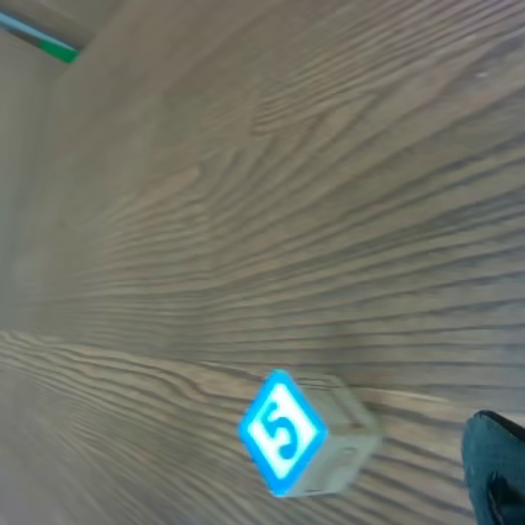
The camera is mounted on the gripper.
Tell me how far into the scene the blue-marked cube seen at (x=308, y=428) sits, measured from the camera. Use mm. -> 145
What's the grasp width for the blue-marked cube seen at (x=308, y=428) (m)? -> 0.044
